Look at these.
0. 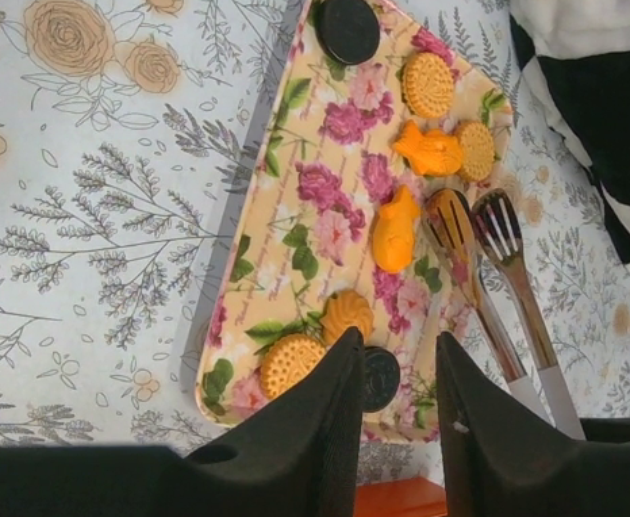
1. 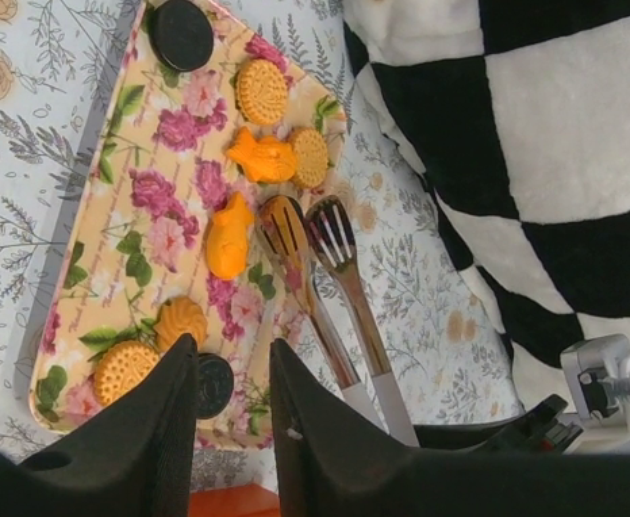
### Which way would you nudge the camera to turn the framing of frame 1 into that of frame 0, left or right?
left

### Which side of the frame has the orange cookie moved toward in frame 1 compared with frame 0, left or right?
left

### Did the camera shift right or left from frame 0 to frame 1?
right

